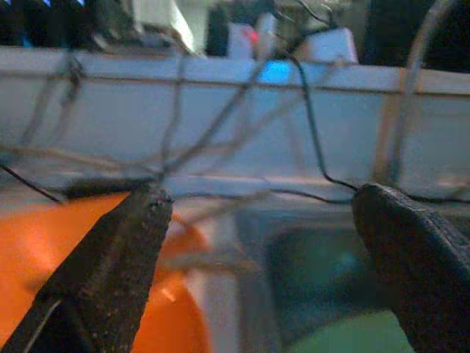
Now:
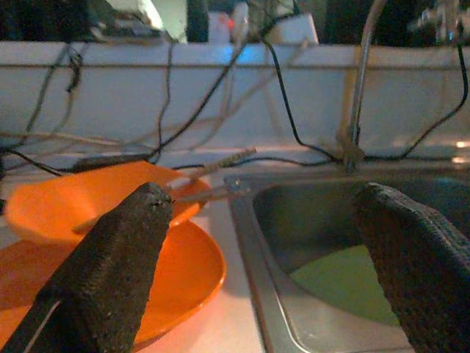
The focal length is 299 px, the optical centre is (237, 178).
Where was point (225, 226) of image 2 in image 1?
[226, 285]
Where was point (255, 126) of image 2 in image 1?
[275, 153]
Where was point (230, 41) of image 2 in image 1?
[253, 57]
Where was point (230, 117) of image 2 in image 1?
[246, 142]
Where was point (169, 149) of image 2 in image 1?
[174, 174]
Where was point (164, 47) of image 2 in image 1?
[176, 60]
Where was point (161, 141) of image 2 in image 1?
[166, 164]
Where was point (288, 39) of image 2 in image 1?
[319, 56]
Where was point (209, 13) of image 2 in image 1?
[230, 25]
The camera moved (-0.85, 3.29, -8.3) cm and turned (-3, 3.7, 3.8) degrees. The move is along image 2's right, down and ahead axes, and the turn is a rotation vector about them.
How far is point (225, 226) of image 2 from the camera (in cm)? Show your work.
Match in image 1: (226, 285)
Lens distortion: small
With the camera's turn undone = (226, 285) rotated by (3, -3.7, -3.8) degrees = (213, 269)
Disparity in y = 269 - 226 = 43 px
Pixels from centre = 269 - 178 = 91 px
Depth = (focal length * move down - pixels from centre * move ahead) / disparity = (299 * 3.29 - 91 * (-8.3)) / 43 = (983.71 - (-755.3)) / 43 = 1739.01 / 43 = 40.4 cm
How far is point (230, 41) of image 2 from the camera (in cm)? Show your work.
Match in image 1: (253, 57)
Lens distortion: small
With the camera's turn undone = (253, 57) rotated by (3, -3.7, -3.8) degrees = (225, 38)
Disparity in x = 225 - 230 = -5 px, too small to triangulate
Estimated depth ~ 57.9 cm
